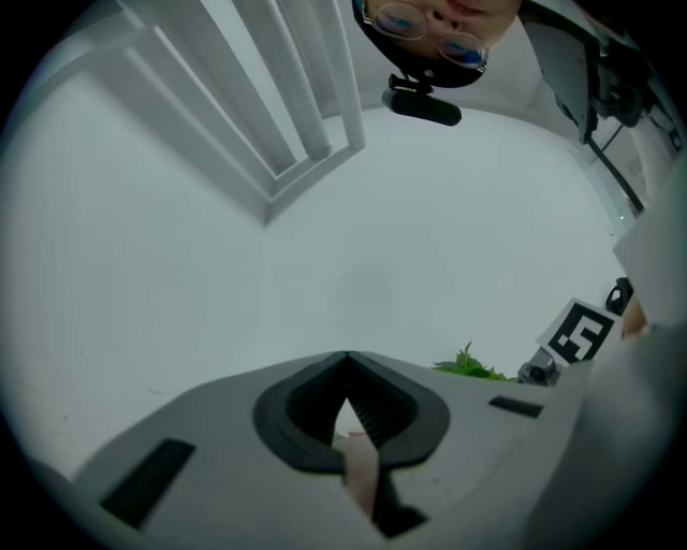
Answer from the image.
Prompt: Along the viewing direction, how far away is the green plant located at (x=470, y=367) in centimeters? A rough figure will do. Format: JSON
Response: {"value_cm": 30}

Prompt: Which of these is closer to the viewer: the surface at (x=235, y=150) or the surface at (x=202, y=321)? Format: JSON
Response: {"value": "surface at (x=202, y=321)"}

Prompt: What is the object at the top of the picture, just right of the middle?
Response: It is the upside-down face of a person wearing glasses and something black on their head.

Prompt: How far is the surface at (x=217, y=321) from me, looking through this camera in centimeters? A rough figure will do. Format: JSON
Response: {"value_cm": 42}

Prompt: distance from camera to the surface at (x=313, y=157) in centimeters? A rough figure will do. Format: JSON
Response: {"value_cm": 78}

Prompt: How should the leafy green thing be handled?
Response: Gently, without crushing the leaves.

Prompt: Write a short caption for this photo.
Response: A fisheye view from a gripper in a white room, with a person leaning in upside down at the top.

